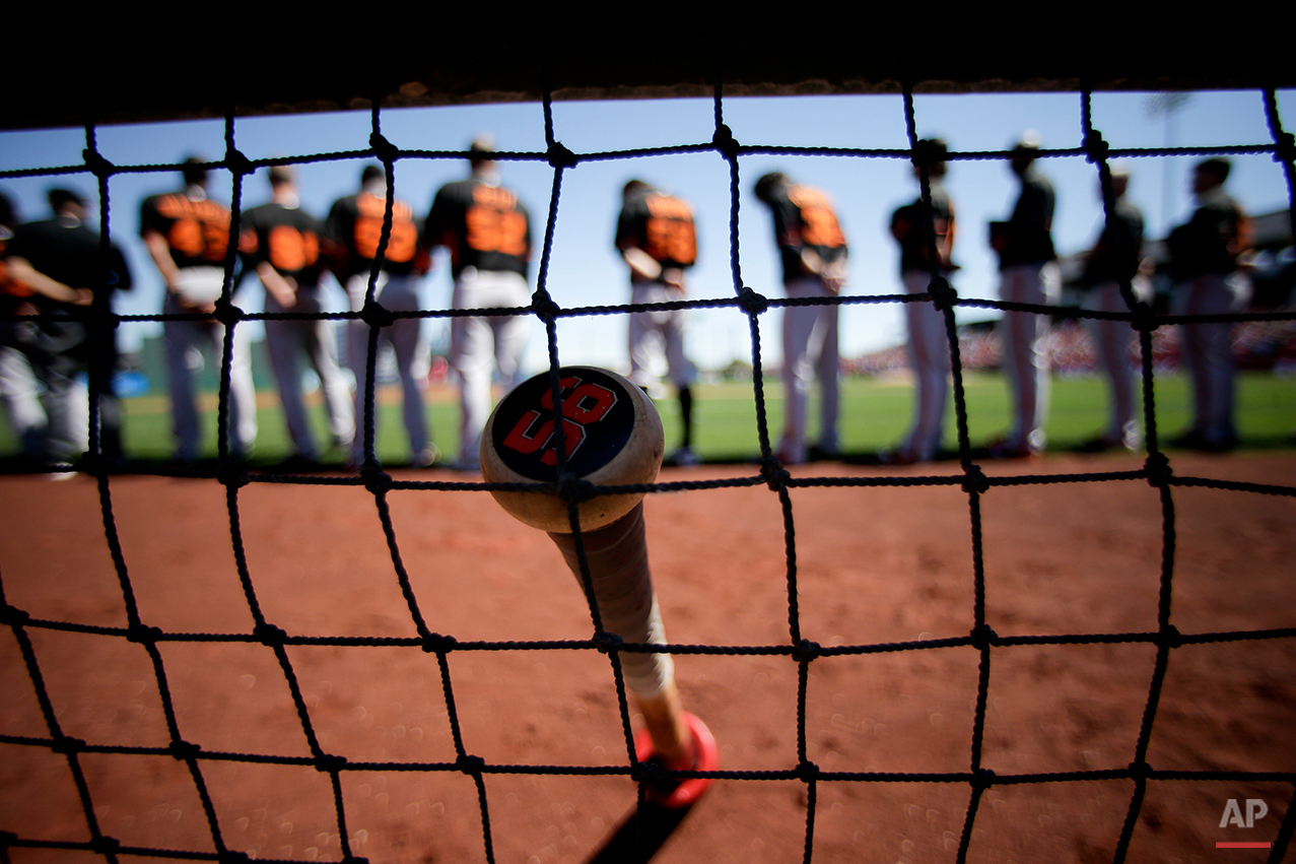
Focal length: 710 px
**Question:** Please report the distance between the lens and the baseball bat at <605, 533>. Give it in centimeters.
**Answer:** About 48.4 centimeters from the camera.

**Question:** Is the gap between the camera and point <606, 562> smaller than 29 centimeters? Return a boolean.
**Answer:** False

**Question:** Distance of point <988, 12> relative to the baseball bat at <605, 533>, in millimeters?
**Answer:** That's roughly 468 millimeters.

